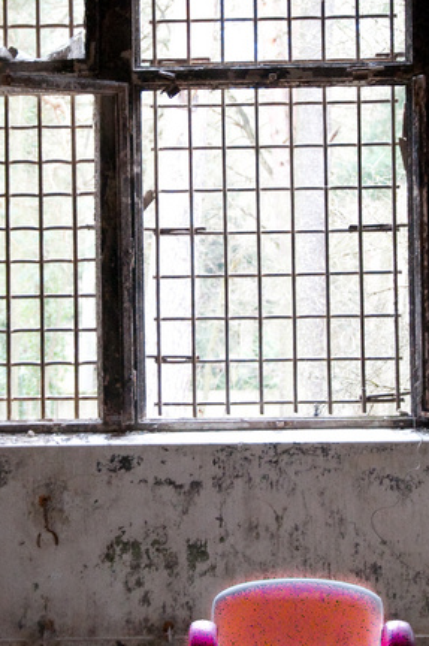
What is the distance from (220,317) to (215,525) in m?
1.01

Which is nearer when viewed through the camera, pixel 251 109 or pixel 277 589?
pixel 277 589

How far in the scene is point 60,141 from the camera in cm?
754

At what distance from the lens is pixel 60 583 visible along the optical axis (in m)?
7.36

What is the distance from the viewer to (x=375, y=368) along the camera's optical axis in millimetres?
7605

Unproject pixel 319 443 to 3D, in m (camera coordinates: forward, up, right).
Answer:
(7.36, -0.57, 0.49)

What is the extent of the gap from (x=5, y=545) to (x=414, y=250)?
2422 mm

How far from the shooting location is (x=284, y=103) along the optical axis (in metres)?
7.57

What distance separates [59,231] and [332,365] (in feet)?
4.91

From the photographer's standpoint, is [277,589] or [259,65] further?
[259,65]

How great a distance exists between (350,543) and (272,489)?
447 mm

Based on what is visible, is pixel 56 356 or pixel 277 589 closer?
pixel 277 589

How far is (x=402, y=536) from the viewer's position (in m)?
7.39

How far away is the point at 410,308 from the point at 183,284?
3.66 ft

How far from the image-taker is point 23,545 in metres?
7.35

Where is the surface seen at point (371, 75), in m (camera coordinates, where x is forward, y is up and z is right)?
(7.52, 1.21, 0.77)

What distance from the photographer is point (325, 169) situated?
756cm

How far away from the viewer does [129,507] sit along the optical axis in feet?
24.1

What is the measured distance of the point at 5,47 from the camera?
750 cm

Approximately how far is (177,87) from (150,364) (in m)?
1.37

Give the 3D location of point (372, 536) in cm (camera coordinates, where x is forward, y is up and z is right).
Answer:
(739, -100, 75)
